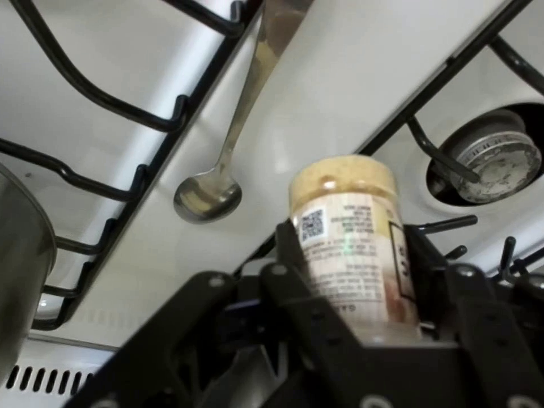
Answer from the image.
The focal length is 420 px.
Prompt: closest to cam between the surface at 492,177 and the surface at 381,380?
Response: Should be the surface at 381,380.

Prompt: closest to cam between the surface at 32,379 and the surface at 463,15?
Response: Should be the surface at 463,15.

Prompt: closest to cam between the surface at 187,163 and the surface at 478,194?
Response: Should be the surface at 187,163.

